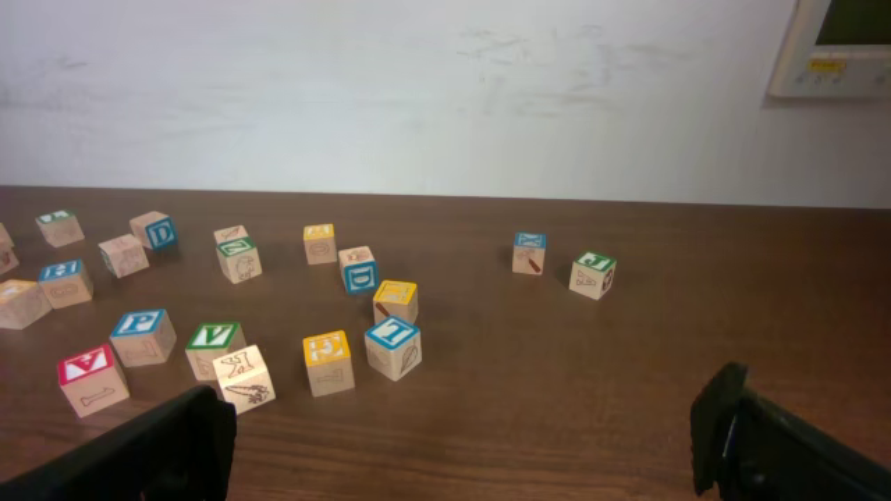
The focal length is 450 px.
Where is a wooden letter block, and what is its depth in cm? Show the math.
Pixel: (91, 375)
Opposite edges: (81, 354), (104, 407)
Size in the image = √((104 − 81)² + (407 − 354)²) = 58 px
Real size ≈ 4.0 cm
Depth = focal length × real size / size in the image = 450 × 4.0 / 58 = 31.0 cm
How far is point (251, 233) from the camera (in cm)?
55.0
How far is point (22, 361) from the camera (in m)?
0.36
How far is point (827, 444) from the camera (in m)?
0.07
